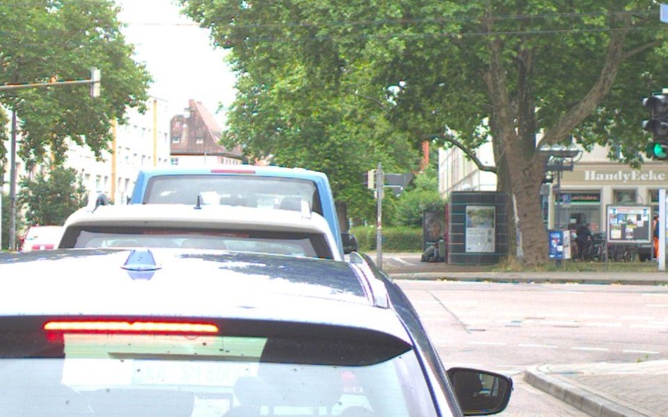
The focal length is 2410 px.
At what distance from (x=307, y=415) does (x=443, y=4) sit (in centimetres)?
6408

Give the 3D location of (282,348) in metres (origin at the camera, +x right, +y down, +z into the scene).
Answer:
(-0.10, 0.27, 4.61)

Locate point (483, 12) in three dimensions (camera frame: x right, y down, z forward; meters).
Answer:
(4.28, -5.58, 69.39)

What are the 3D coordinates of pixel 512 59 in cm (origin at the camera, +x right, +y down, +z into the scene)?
(564, -467, 7619)

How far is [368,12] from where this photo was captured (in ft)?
227

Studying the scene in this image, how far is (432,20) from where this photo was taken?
256 ft

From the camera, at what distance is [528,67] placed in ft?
251

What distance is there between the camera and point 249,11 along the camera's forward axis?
7216cm

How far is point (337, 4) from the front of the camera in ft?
230

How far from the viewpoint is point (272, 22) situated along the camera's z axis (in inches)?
2840

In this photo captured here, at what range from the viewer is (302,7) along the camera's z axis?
72.3 meters

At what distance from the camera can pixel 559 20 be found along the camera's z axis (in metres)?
69.7

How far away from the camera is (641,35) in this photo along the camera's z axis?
75.0 m
